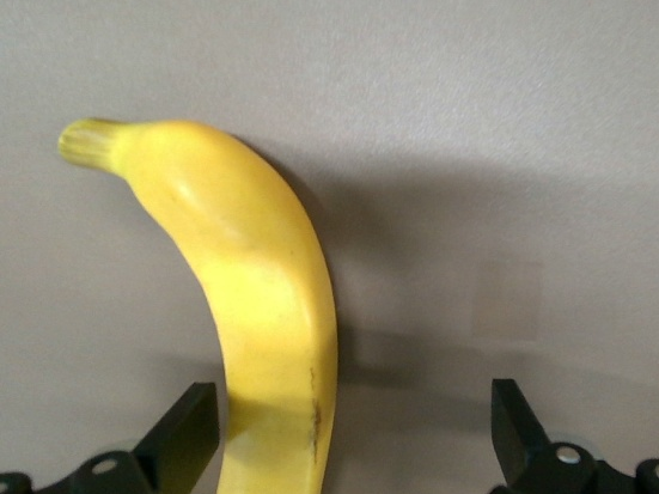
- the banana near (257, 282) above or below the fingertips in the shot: above
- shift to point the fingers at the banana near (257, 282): left by 27 millimeters, up by 45 millimeters
